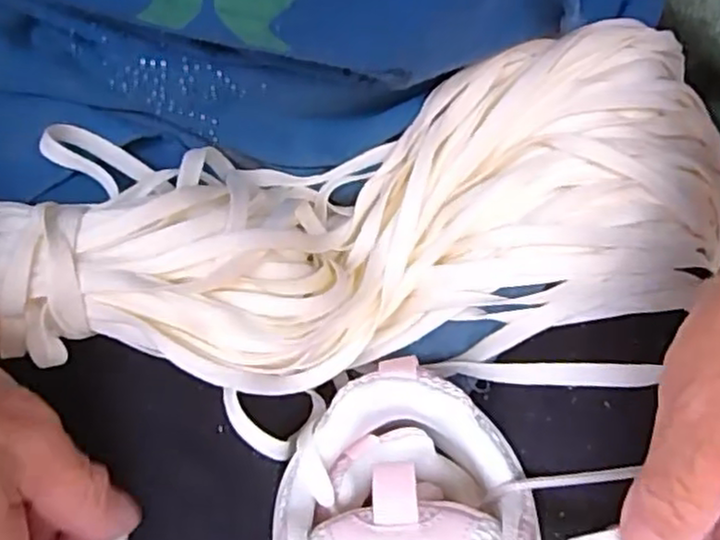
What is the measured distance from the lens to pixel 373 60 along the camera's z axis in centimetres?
24.9

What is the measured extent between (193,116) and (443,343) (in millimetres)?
155

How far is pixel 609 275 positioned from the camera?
0.281 meters

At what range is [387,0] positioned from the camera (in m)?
0.225

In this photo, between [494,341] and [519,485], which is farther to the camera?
[494,341]

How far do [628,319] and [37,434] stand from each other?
218mm

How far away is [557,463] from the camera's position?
271mm

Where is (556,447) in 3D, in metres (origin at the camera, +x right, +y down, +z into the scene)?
(0.075, 0.067, 0.273)

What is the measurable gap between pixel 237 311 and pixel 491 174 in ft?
0.394

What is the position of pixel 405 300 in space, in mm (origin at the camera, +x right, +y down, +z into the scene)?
(20, 12, 305)

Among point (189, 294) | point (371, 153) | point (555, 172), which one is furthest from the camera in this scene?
point (371, 153)

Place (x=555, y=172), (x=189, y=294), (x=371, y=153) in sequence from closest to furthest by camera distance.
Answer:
(x=189, y=294) → (x=555, y=172) → (x=371, y=153)

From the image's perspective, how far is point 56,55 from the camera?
0.300 metres

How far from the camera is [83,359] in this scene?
0.264 metres

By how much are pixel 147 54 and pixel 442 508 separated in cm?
20.9

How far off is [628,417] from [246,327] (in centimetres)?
14.6

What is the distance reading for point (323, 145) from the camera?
0.318 meters

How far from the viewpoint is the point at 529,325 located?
28.6cm

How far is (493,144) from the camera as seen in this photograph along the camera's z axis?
0.295 m

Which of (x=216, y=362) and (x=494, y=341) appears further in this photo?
(x=494, y=341)

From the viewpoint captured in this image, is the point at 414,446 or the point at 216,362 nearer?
the point at 216,362

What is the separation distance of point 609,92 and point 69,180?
0.231 m

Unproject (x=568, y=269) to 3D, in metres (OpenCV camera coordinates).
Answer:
(0.084, -0.001, 0.282)
